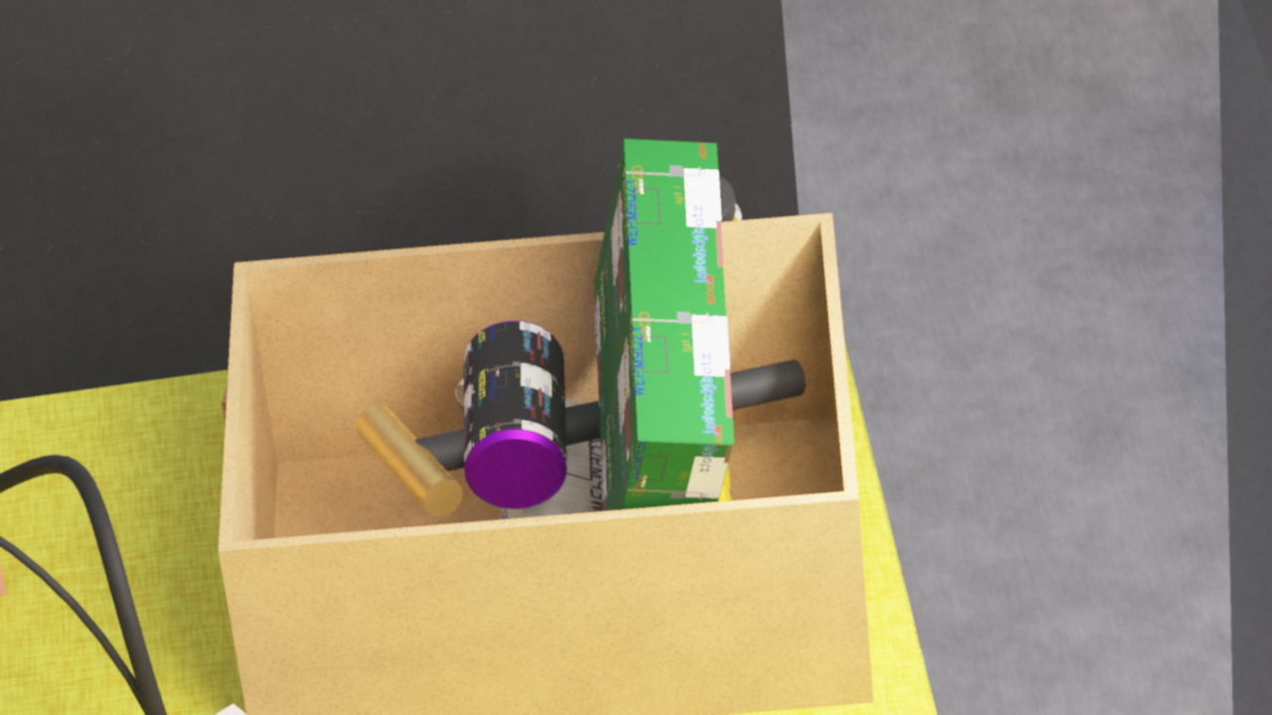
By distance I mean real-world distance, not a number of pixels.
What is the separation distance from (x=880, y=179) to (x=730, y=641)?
2.022 metres

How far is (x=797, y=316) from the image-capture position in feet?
11.766

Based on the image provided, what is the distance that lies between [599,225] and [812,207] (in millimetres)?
1264

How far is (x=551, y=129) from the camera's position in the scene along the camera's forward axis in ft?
13.204

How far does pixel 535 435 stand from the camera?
3.395 m

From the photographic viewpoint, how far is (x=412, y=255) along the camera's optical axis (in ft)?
11.636

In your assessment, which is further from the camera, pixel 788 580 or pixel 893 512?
pixel 893 512

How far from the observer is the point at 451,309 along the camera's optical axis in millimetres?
3575

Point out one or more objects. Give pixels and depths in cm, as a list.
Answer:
- box [663,331]: 331.3 cm

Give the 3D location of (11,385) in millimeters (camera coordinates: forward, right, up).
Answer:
(4111, -482, -22)

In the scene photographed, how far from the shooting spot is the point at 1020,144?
538.4 cm

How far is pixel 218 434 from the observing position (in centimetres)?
368.8

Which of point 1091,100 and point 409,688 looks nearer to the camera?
point 409,688

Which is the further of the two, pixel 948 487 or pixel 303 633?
pixel 948 487

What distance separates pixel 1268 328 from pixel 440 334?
0.568m

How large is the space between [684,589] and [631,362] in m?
0.151

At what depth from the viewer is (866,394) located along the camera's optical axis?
200.24 inches

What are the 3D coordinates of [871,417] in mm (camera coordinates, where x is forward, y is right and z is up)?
(5058, 223, -57)
